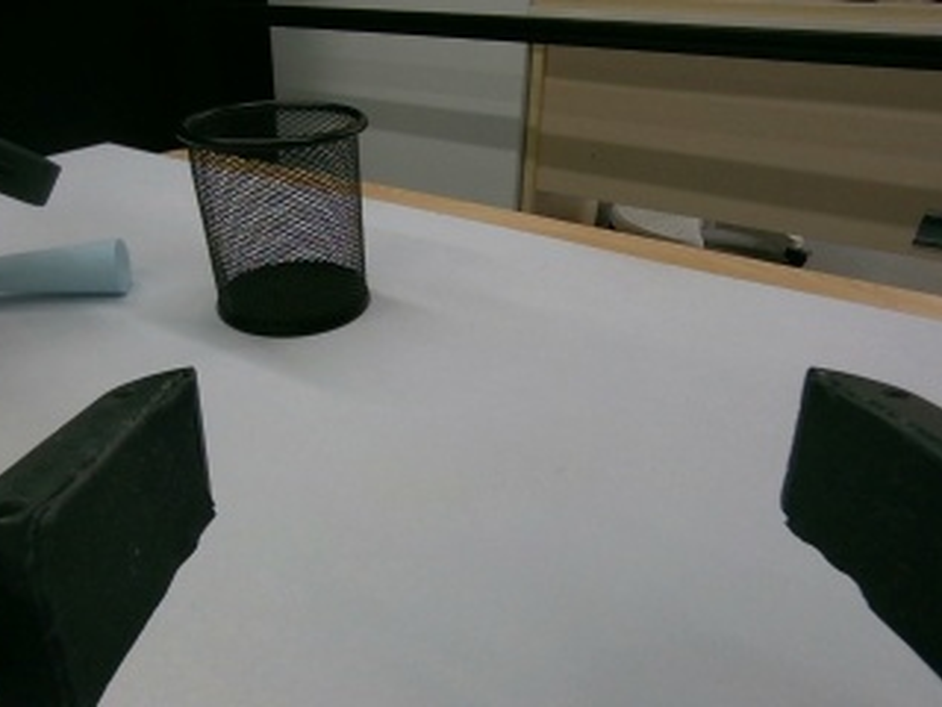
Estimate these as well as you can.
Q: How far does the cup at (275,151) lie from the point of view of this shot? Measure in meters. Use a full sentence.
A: The cup at (275,151) has a depth from the camera of 0.275 meters.
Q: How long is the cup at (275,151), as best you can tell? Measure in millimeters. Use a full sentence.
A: The actual length of the cup at (275,151) is close to 127 millimeters.
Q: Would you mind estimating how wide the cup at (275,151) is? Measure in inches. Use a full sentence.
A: The width of the cup at (275,151) is 2.9 inches.
